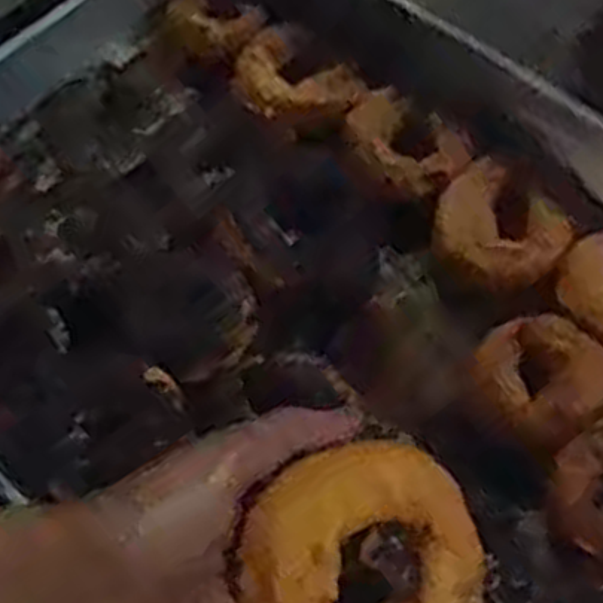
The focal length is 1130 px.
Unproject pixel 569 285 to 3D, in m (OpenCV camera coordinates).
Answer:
(0.167, -0.010, 0.702)

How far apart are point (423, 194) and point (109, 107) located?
236mm

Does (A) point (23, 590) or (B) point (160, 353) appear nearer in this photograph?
(A) point (23, 590)

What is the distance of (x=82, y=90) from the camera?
2.788ft

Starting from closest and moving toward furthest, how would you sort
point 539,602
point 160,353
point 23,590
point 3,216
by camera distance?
point 23,590, point 539,602, point 160,353, point 3,216

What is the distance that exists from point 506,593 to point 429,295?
0.21 m

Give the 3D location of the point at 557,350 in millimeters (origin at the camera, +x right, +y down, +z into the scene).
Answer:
(150, 29, 656)

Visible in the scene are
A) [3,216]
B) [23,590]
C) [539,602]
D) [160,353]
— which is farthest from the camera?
[3,216]

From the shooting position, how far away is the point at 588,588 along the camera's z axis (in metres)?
0.58

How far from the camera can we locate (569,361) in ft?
2.14

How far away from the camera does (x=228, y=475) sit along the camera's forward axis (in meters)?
0.39

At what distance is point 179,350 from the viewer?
27.31 inches

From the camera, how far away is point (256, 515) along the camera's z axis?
0.39m

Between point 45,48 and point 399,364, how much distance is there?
0.34 metres

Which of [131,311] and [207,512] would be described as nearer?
[207,512]

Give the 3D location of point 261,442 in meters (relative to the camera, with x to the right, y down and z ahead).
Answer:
(-0.014, 0.050, 0.397)

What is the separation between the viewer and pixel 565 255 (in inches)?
27.99

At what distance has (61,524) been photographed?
1.257 ft

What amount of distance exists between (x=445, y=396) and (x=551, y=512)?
98mm

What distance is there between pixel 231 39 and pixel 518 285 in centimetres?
28.8

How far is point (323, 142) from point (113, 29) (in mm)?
186

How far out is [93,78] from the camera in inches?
33.49

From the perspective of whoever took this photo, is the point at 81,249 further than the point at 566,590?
Yes
